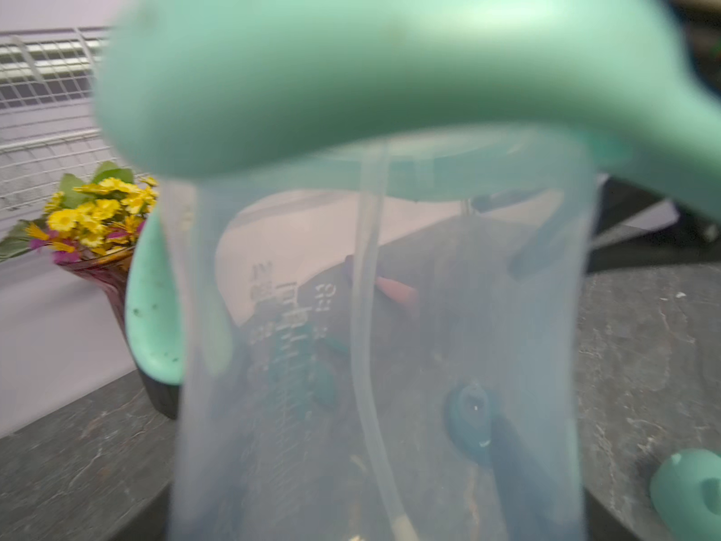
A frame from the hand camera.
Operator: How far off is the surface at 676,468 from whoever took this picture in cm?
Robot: 23.4 cm.
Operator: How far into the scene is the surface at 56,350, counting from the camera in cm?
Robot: 44.0 cm.
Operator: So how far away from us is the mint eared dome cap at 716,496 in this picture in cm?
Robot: 20.7 cm.
